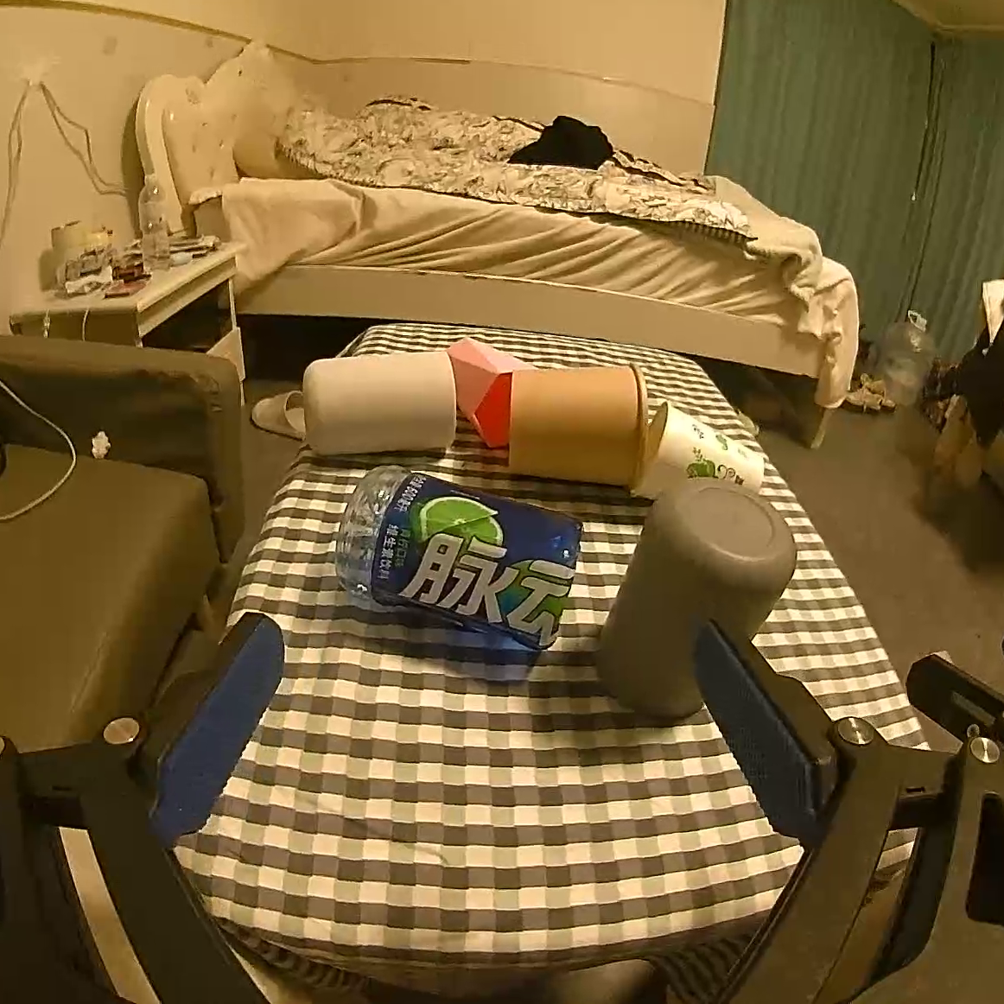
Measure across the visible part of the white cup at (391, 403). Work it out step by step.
Actual size: about 10.5 cm
Opposite edges: (301, 406), (456, 401)
Apparent size = sqrt((456 - 301)^2 + (406 - 401)^2) = 155 px
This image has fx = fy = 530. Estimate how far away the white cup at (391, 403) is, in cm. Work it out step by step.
Distance = focal length * actual size / apparent size = 530 * 10.5 / 155 = 35.9 cm
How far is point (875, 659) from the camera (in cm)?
25.9
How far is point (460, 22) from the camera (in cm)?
197.1
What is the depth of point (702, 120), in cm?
222.4
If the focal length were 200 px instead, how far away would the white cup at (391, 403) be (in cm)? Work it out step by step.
Distance = focal length * actual size / apparent size = 200 * 10.5 / 155 = 13.5 cm
